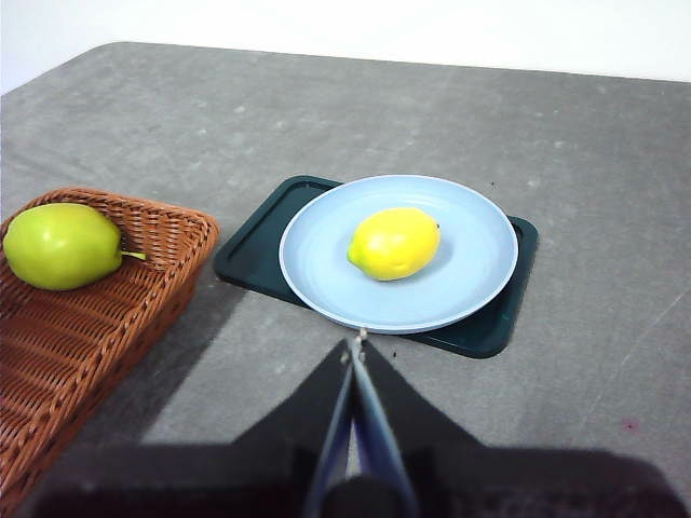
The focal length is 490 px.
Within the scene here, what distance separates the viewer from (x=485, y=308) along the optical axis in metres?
0.381

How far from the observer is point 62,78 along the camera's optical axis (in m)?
0.821

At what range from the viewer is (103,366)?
309 mm

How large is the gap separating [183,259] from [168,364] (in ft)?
0.271

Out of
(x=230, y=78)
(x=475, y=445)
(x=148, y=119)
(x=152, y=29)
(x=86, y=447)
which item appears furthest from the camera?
(x=152, y=29)

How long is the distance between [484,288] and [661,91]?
0.440m

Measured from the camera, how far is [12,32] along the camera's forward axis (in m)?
1.003

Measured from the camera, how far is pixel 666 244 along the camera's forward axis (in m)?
0.424

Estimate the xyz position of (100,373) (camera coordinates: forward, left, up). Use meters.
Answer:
(0.309, 0.160, -0.074)

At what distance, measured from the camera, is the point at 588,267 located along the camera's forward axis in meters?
0.413

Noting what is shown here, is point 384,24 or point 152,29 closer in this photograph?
point 384,24

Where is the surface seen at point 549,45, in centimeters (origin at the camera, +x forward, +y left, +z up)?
(66.1, -26.3, 28.6)

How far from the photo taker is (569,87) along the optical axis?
0.647 m

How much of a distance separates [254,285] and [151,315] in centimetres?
10.0

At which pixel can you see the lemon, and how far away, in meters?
[393,244], 0.371 meters

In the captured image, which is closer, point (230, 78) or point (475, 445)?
point (475, 445)

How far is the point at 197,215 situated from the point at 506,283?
0.866 ft

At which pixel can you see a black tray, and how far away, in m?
(251, 248), 0.460 m

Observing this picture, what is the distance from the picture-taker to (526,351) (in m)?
0.359
